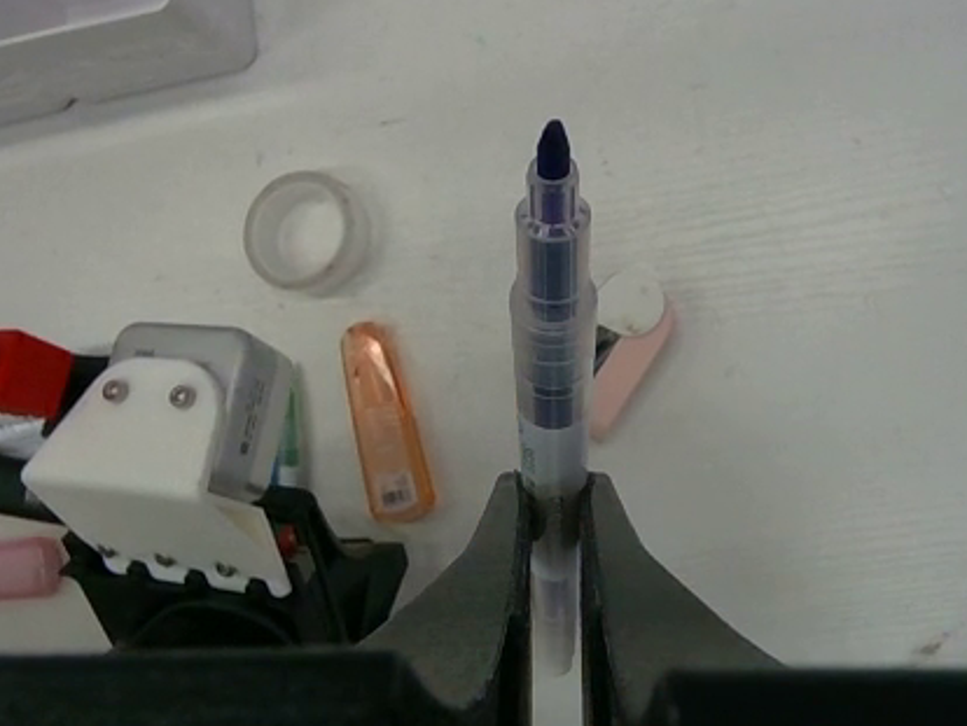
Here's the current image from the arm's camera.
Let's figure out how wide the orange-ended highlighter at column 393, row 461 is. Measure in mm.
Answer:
approximately 25 millimetres
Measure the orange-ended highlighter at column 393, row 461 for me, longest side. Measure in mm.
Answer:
approximately 83 millimetres
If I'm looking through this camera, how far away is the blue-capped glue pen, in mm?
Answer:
approximately 103 millimetres
